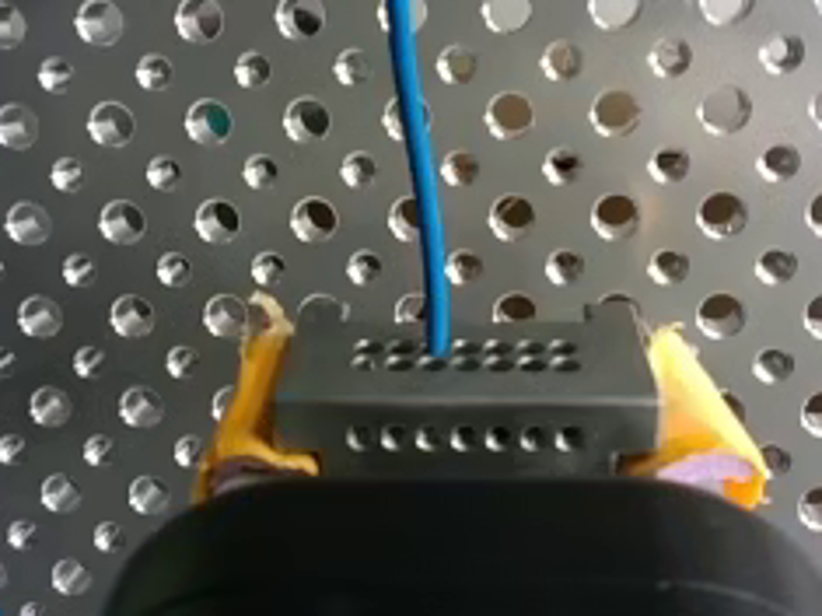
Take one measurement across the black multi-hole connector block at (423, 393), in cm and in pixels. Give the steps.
Actual size: about 4.1 cm
Opposite edges: (277, 395), (655, 390)
Size in the image = sqrt((655 - 277)^2 + (395 - 390)^2) = 378 px
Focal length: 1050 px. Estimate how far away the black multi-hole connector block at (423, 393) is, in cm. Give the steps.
Depth = focal length * actual size / size in the image = 1050 * 4.1 / 378 = 11.4 cm
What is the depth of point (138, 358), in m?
0.222
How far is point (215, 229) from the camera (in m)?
0.216
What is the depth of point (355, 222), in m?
0.210
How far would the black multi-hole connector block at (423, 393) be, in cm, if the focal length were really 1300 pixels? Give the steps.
Depth = focal length * actual size / size in the image = 1300 * 4.1 / 378 = 14.1 cm
